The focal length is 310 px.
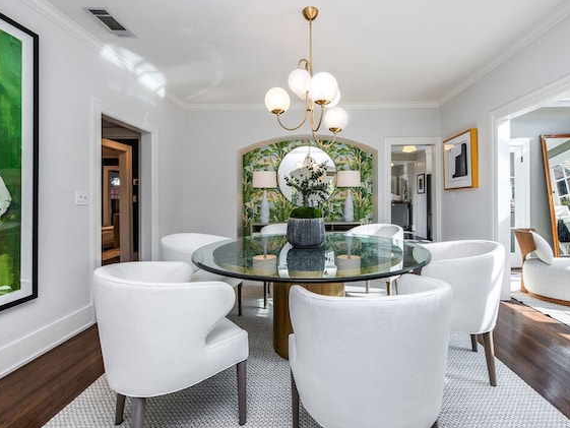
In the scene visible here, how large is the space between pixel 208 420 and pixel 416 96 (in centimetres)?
416

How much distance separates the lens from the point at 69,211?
2.46m

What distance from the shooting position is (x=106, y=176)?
7.31 metres

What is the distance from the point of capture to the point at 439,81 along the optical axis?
354 centimetres

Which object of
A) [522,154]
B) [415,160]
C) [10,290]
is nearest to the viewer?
[10,290]

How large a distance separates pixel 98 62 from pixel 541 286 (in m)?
4.74

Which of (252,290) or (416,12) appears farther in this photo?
(252,290)

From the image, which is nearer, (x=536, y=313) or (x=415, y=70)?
(x=536, y=313)

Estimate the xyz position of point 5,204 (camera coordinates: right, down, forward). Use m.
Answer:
(-1.68, -0.05, 1.92)

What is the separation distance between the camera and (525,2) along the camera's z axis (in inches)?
83.0

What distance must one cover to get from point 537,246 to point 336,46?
9.23ft

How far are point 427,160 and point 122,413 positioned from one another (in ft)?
25.1

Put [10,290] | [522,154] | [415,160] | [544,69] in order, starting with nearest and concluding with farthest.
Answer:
[10,290] < [544,69] < [522,154] < [415,160]

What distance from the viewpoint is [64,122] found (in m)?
2.41

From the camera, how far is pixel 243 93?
3935 millimetres

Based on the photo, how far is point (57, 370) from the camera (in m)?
2.01

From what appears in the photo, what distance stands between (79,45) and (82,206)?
1304 mm

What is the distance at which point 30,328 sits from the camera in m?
2.13

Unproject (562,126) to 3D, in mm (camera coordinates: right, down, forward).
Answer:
(3958, -1246, 4251)

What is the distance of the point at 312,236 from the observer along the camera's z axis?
2.06 metres

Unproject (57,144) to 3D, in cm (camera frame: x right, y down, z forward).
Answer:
(-168, -51, 235)

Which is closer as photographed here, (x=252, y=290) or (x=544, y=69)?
(x=544, y=69)

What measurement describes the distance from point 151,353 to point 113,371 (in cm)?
21
